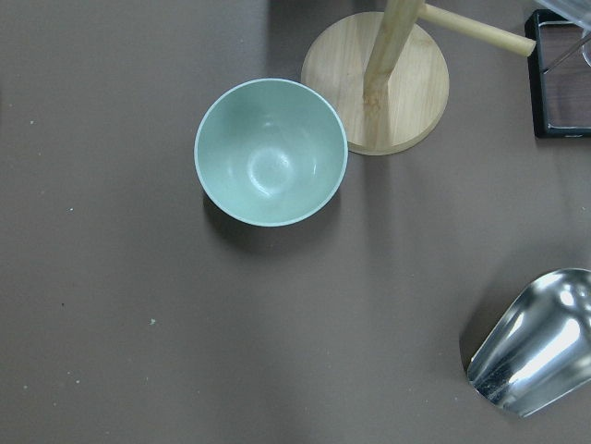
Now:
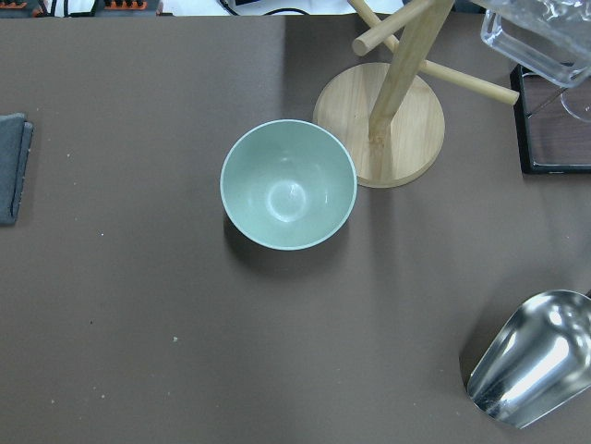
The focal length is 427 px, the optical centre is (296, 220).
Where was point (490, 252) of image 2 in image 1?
[497, 226]
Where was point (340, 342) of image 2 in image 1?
[330, 324]
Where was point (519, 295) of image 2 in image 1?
[527, 273]
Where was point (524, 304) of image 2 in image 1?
[534, 283]
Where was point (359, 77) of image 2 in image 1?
[353, 28]
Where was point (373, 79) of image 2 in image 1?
[369, 30]
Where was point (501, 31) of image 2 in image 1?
out of view
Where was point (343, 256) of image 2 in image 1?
[334, 231]
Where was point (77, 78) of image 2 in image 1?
[38, 35]
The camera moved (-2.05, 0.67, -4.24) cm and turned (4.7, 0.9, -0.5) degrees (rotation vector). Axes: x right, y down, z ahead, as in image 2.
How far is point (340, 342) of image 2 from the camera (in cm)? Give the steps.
Same point in image 1: (330, 324)
Lens distortion: small
Corrected for the turn = (330, 324) rotated by (-4.7, -0.9, 0.5) degrees = (323, 362)
Shift in y = 362 - 342 = 20 px
Pixels from centre = 362 - 220 = 142 px
Depth = (focal length · move down - pixels from centre · move ahead) / shift = (427 · 0.67 - 142 · (-4.24)) / 20 = (286.09 - (-602.08)) / 20 = 888.17 / 20 = 44.4 cm
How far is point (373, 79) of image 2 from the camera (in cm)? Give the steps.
Same point in image 1: (369, 30)
Lens distortion: small
Corrected for the turn = (369, 30) rotated by (-4.7, -0.9, 0.5) degrees = (361, 72)
Shift in x = 361 - 373 = -12 px
Pixels from centre = 361 - 296 = 65 px
Depth = (focal length · move right - pixels from centre · move ahead) / shift = (427 · (-2.05) - 65 · (-4.24)) / (-12) = (-875.35 - (-275.6)) / (-12) = -599.75 / (-12) = 50.0 cm
